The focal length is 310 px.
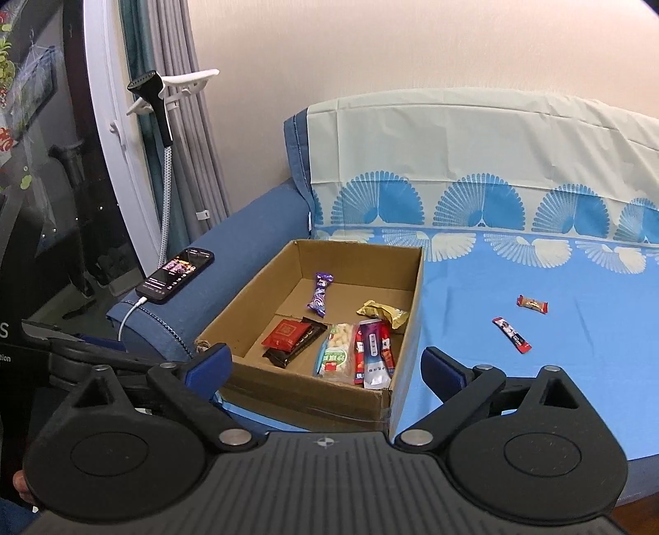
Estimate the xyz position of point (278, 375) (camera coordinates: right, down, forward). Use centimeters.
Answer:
(-5.8, 11.9, 34.8)

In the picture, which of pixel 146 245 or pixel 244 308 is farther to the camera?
pixel 146 245

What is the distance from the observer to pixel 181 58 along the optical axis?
2.827 feet

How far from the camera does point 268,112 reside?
3.323 ft

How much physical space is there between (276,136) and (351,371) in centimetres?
92.9

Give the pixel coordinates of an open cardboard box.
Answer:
(413, 288)

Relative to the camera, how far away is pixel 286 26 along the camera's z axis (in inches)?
31.81

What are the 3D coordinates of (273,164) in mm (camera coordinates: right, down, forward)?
(-207, -426, 1120)

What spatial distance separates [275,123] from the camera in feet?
3.373

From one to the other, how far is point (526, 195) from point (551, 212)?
0.094 metres

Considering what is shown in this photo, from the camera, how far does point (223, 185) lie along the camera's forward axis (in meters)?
1.219

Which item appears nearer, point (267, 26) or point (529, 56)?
point (529, 56)

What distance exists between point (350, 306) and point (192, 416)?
545mm

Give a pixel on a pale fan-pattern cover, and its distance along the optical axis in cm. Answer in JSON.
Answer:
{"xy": [473, 172], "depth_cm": 73.4}

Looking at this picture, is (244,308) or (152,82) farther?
(152,82)

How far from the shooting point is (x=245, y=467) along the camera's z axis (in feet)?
0.155

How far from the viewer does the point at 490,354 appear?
18.27 inches

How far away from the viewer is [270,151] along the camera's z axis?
1.095 meters

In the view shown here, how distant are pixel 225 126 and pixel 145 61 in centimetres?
44.7

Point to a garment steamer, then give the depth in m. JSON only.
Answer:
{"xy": [159, 102], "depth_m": 0.721}
